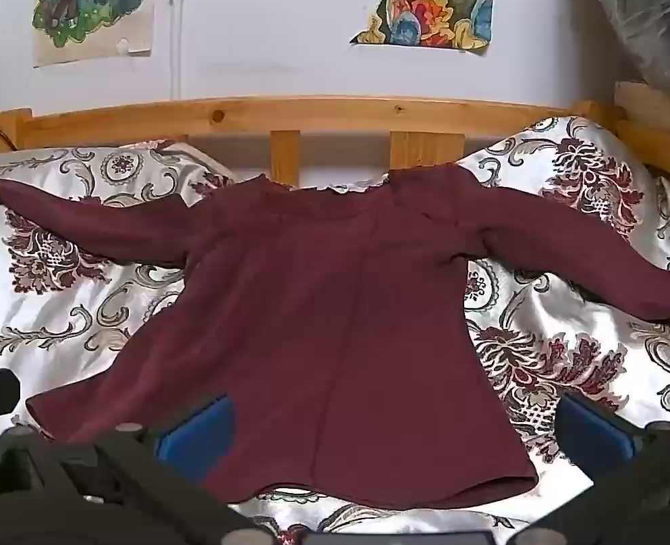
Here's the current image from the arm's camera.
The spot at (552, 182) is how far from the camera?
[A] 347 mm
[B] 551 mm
B
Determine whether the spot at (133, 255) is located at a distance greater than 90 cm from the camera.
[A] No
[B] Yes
A
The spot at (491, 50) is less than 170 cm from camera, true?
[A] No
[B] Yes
B
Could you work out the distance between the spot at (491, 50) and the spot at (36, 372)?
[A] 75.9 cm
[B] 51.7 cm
A
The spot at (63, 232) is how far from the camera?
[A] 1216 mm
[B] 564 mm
B
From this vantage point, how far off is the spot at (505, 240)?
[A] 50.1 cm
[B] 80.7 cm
A
